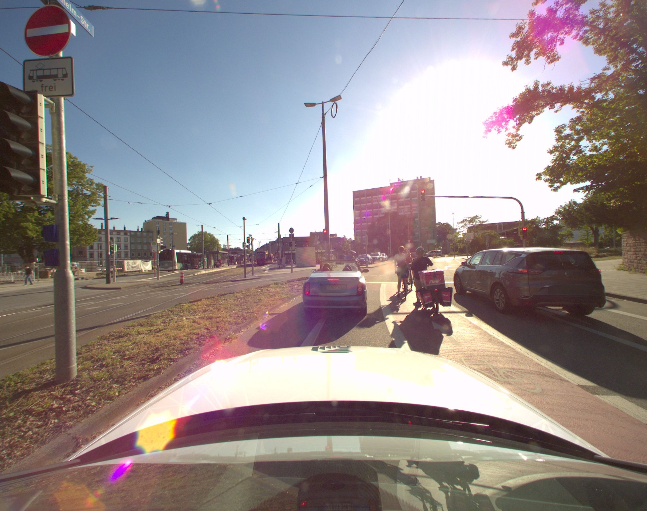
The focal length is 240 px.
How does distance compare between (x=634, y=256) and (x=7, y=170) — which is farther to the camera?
(x=634, y=256)

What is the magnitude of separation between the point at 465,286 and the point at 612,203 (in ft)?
34.1

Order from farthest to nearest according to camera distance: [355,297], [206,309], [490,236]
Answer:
1. [490,236]
2. [206,309]
3. [355,297]

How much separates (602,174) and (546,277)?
13037mm

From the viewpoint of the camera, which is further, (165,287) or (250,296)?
(165,287)

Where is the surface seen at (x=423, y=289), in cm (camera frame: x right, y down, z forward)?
(256, 92, 647)

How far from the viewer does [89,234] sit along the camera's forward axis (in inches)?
1560

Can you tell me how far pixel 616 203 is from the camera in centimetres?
1299

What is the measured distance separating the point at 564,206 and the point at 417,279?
56191mm

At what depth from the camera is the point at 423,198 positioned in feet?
54.5

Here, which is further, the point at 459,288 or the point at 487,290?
the point at 459,288

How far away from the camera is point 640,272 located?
508 inches

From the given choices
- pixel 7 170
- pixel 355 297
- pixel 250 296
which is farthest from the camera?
pixel 250 296

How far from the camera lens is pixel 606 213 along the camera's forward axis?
42.6 feet

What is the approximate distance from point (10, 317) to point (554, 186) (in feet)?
70.6

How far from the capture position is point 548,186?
11.6 metres

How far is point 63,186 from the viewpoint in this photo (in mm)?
2822

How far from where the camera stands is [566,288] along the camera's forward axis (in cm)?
529

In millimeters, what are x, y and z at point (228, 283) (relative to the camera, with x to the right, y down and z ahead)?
(-6559, 1906, 15928)

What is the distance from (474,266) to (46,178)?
9.45m

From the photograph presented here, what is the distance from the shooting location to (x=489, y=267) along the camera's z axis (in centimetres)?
680

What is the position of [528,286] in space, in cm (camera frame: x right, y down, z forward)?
(451, 73, 545)

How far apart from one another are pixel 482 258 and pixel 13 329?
12716 millimetres
